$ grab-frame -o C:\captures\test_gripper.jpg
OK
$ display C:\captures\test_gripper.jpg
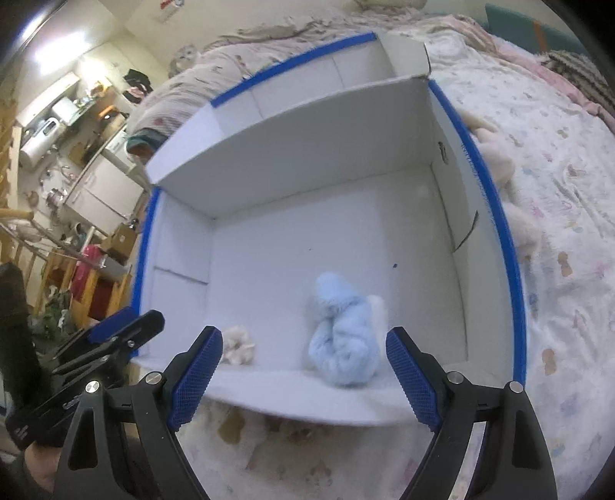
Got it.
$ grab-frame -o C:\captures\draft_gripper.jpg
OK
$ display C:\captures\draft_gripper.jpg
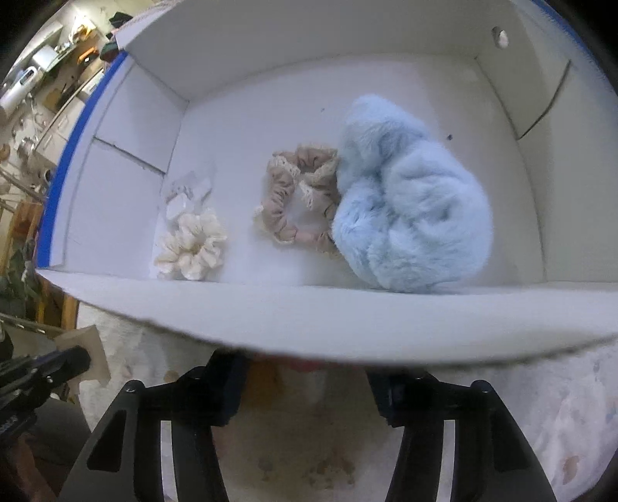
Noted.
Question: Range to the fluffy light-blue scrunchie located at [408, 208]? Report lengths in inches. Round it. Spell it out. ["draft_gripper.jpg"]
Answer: three inches

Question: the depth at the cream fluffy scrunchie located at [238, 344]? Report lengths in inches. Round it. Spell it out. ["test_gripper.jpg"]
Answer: ten inches

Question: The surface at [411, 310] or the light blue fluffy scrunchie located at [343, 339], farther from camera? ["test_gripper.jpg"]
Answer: the surface at [411, 310]

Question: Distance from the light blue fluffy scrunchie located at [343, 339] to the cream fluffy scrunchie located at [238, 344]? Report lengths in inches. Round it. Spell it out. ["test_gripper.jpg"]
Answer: six inches

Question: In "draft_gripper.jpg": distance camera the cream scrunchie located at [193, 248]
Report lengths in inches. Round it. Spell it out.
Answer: six inches

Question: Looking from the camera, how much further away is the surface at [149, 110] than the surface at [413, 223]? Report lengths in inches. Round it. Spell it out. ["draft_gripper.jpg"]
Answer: three inches

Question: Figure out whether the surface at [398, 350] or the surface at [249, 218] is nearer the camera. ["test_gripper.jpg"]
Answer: the surface at [398, 350]

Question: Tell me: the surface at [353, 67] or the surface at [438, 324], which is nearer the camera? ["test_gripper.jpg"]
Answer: the surface at [438, 324]

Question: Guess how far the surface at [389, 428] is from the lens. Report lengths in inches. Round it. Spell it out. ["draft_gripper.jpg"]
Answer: four inches

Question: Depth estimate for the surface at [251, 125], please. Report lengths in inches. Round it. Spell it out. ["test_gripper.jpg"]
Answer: seven inches

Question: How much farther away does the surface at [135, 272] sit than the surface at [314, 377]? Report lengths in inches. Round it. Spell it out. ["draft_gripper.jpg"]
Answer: two inches

